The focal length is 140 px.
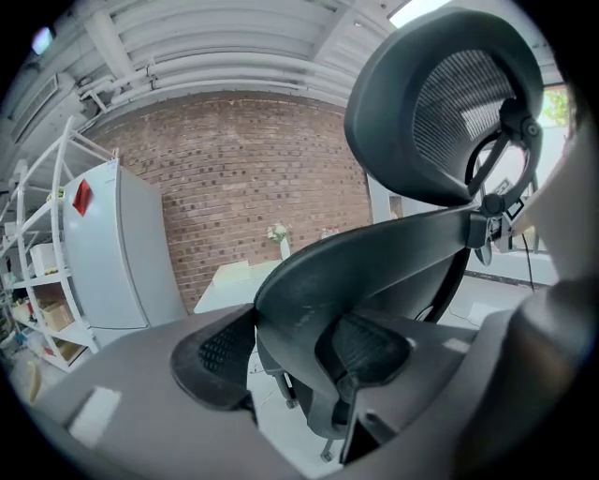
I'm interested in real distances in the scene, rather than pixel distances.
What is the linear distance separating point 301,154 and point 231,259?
120.6cm

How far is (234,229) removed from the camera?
44.67 inches

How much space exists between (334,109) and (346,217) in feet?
4.695

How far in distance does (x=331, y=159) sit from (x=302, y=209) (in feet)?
2.250

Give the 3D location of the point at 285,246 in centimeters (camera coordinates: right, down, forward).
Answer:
(-10.0, 6.6, 120.1)

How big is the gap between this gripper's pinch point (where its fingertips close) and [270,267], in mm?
1040

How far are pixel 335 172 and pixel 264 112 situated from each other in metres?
0.978

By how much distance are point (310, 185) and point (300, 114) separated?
838 millimetres

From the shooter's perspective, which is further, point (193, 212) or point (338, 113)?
point (338, 113)

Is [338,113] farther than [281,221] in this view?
Yes

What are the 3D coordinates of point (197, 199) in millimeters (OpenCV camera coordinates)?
(-823, -324, 1005)

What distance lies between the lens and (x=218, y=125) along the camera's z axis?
0.990m

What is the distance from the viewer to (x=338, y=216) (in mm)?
1500

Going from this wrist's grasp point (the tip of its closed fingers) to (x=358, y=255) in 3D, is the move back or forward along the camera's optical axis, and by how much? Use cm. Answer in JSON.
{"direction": "back", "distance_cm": 3.0}

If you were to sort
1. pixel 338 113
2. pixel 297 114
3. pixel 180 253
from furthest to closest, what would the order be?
1. pixel 338 113
2. pixel 297 114
3. pixel 180 253

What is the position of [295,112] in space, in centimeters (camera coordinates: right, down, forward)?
(-2.5, -138.0, 123.7)

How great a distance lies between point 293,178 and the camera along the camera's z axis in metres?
1.289

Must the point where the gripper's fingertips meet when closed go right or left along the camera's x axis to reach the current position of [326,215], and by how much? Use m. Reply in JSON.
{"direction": "right", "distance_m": 0.290}

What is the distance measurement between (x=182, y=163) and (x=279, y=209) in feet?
3.134

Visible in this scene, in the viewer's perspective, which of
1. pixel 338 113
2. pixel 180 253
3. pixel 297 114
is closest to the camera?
pixel 180 253

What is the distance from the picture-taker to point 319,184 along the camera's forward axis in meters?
1.394

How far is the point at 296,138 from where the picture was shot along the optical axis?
1267 millimetres

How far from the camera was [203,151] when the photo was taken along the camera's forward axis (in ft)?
3.205

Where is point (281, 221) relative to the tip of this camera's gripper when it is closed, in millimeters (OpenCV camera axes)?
(-157, -206, 1167)

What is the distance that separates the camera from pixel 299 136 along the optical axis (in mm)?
1279

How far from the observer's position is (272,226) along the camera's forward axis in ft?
3.843
